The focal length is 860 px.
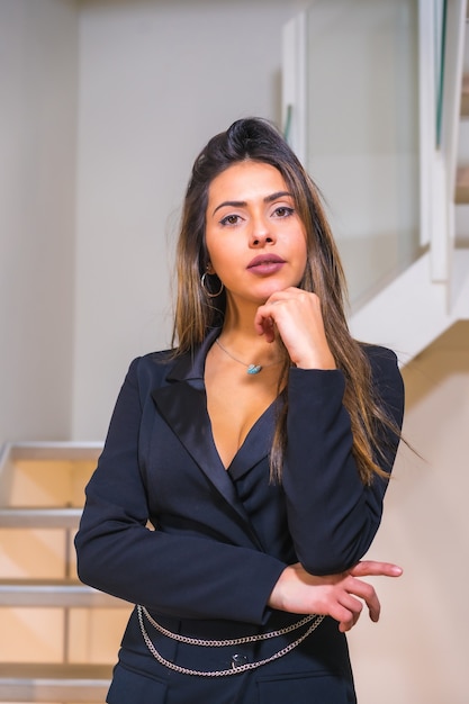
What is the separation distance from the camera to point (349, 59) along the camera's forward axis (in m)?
3.54

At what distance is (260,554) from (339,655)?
0.18 meters

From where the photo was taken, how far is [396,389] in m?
1.28

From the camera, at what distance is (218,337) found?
146 cm

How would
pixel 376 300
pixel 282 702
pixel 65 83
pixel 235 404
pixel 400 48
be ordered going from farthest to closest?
1. pixel 65 83
2. pixel 400 48
3. pixel 376 300
4. pixel 235 404
5. pixel 282 702

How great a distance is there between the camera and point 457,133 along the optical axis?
2730 mm

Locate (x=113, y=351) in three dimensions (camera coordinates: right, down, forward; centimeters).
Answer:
(-60, 0, 427)

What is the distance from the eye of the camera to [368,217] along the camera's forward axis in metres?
3.45

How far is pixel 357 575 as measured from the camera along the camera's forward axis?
1.17 m

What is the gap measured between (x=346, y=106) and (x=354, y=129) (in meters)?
0.11

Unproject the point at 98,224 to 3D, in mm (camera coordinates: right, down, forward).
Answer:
(-688, -646, 4340)

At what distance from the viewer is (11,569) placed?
3281 mm

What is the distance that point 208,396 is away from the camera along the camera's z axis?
1351mm

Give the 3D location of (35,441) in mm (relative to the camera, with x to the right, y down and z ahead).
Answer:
(-860, 386, 3707)

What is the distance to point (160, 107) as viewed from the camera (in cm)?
437

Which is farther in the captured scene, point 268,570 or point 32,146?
point 32,146

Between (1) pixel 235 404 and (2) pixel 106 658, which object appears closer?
(1) pixel 235 404

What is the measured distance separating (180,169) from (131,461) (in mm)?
3236

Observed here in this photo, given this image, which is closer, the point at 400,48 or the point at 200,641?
the point at 200,641

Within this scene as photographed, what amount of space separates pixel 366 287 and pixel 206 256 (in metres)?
1.96

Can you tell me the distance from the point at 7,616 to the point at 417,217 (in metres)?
2.23

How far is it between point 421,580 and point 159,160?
2.37 metres

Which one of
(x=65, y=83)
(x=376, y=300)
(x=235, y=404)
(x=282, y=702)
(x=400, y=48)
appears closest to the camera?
(x=282, y=702)
